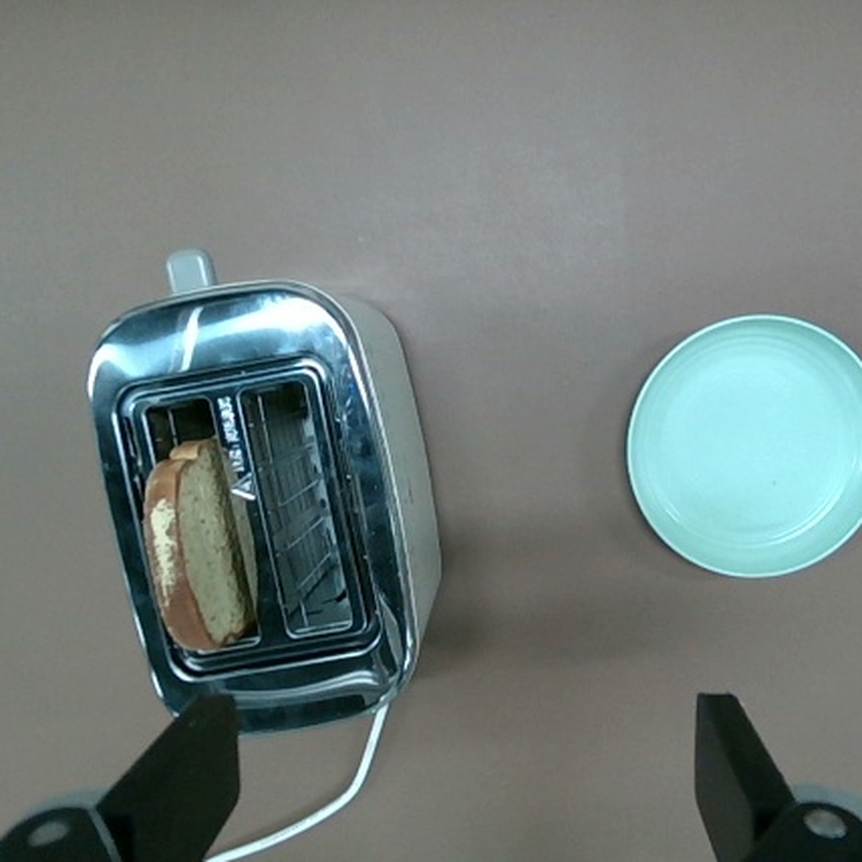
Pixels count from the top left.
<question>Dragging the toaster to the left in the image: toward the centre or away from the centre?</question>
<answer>Away from the centre.</answer>
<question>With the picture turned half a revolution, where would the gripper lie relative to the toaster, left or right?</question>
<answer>Left.</answer>
